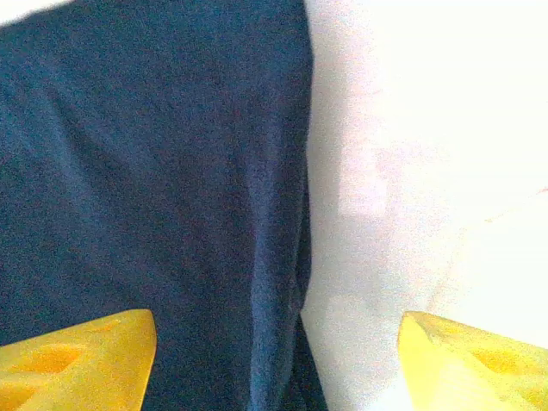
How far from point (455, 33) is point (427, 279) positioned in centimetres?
8.3

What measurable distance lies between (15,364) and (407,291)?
115 mm

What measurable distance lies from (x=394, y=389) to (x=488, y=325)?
0.04 meters

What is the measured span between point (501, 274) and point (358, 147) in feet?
0.21

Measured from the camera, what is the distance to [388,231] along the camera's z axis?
4.86 inches

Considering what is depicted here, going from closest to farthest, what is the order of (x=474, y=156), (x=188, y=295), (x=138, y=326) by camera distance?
(x=138, y=326), (x=474, y=156), (x=188, y=295)

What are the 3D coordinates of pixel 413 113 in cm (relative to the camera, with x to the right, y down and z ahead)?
(4.8, -3.2, 11.7)

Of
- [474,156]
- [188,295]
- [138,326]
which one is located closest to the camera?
[138,326]

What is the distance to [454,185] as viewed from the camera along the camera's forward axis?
11.4 cm

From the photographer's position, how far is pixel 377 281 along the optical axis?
0.13m

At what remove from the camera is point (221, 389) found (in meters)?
0.14

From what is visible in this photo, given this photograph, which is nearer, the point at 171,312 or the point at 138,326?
the point at 138,326

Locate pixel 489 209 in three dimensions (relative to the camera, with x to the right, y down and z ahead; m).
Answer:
(0.071, 0.001, 0.111)

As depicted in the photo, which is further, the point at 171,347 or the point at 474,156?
the point at 171,347

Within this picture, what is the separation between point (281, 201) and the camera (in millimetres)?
117

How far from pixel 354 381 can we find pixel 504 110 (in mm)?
111

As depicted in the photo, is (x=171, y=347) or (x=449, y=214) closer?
(x=449, y=214)

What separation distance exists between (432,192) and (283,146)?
5.4 cm

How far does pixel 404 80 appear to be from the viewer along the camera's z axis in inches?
4.59

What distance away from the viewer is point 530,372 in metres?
0.07

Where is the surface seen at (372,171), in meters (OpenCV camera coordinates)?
(0.036, -0.012, 0.123)

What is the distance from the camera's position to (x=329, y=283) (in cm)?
13.3

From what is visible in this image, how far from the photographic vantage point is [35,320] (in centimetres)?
16.1
